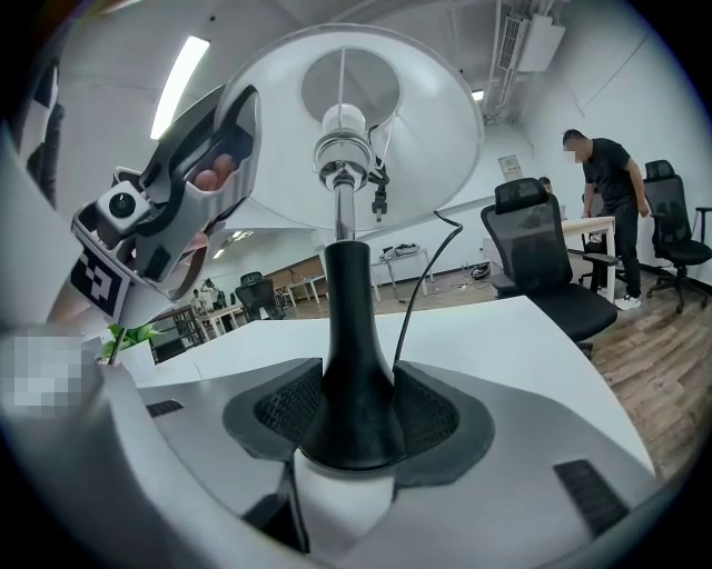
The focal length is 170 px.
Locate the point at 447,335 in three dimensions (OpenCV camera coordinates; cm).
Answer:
(13.0, 8.4, 22.1)

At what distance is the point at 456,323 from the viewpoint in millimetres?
240

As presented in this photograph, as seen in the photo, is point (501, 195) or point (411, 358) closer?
point (411, 358)

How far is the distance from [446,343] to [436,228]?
3889mm

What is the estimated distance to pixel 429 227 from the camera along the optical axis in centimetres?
358.3

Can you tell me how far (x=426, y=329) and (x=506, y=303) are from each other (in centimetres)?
15.0

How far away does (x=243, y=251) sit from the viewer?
5091 mm

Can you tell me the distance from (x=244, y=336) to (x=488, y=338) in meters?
0.659

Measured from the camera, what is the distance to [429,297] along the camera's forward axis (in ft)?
8.399

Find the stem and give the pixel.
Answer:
[348,323]

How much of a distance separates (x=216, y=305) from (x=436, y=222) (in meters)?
6.012

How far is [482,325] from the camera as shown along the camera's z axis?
210 millimetres

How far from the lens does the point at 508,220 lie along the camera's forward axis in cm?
78.9

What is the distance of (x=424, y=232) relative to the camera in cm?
366.5

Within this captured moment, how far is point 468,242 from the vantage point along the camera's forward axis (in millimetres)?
3264

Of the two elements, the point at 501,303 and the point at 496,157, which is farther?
the point at 496,157

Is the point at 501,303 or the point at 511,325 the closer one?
the point at 511,325

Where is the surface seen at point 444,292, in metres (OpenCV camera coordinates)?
(1.374, 0.247, 2.517)
